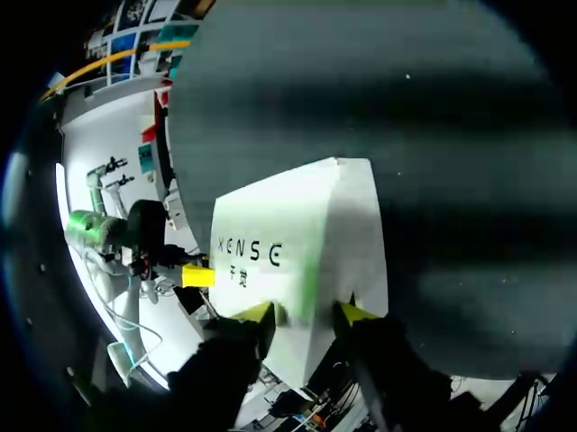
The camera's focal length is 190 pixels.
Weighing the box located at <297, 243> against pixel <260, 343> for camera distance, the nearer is pixel <260, 343>.
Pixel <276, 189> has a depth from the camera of 130 mm.
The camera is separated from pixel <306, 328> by 99 mm.
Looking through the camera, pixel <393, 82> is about 87 mm away.
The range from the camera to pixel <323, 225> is 97 mm.
